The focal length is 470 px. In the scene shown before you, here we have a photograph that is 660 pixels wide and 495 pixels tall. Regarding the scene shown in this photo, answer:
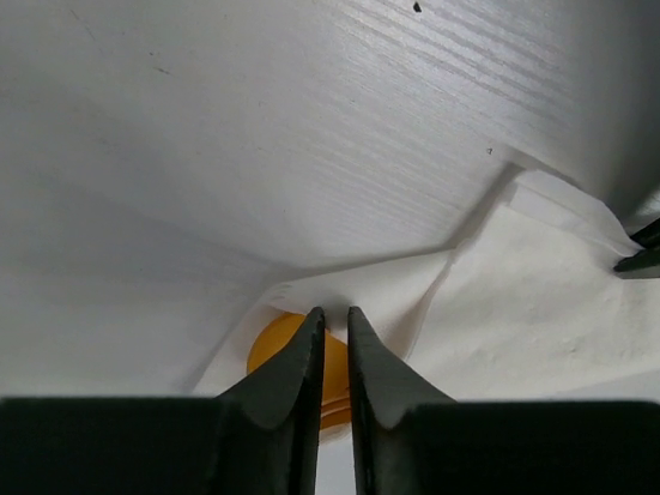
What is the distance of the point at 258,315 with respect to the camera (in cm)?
16.9

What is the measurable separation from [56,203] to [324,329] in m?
0.085

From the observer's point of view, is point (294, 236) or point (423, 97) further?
point (294, 236)

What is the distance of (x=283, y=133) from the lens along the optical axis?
13.2 centimetres

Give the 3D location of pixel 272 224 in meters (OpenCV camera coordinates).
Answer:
(-0.018, -0.007, 0.149)

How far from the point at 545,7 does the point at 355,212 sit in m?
0.076

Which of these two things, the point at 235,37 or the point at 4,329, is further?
the point at 4,329

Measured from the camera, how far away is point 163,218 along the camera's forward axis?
0.470 feet

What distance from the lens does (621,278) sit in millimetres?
168

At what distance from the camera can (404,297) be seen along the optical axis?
6.62 inches

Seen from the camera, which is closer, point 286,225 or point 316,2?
point 316,2

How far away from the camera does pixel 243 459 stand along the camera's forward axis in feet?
0.138

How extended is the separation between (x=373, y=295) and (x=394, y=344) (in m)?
0.025

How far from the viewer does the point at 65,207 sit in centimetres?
13.8

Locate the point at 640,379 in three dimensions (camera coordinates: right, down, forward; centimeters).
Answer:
(15.0, 6.4, 21.9)

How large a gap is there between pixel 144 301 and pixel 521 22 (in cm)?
14.2

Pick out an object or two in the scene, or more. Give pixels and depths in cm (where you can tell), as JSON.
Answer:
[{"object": "orange utensils", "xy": [273, 344]}, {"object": "paper napkin", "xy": [527, 317], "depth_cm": 17.3}, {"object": "tabletop", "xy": [193, 113], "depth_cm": 12.6}]

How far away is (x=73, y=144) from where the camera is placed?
128 millimetres
